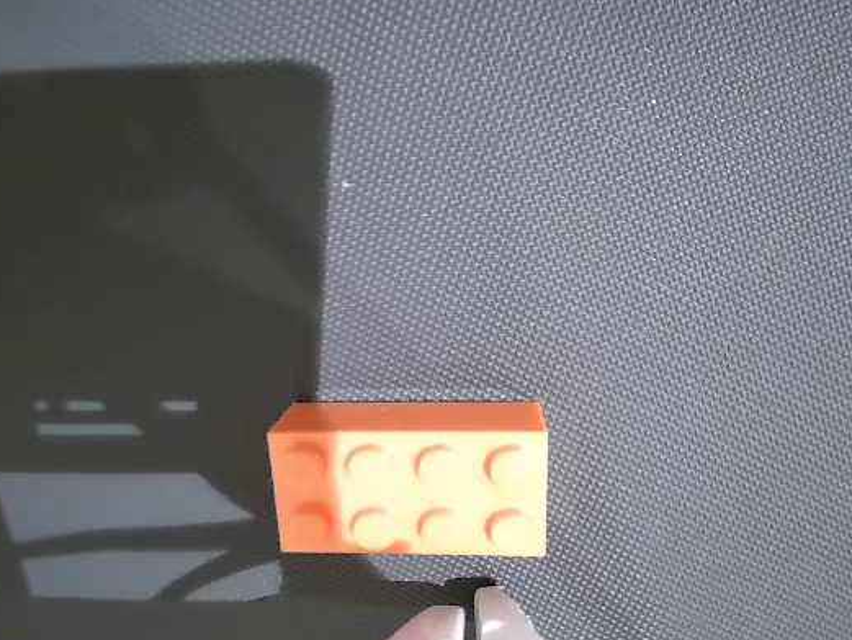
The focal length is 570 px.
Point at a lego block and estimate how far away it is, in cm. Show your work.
Position in the image: (372, 477)
Edges: (273, 479), (545, 479)
Size in the image = 545 − 273 = 272 px
Physical size ≈ 3.5 cm
Distance from the camera = focal length × physical size ÷ size in the image = 570 × 3.5 ÷ 272 = 7.3 cm
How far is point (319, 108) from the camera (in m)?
0.072
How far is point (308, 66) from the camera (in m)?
0.071
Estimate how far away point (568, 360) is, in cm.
7.8
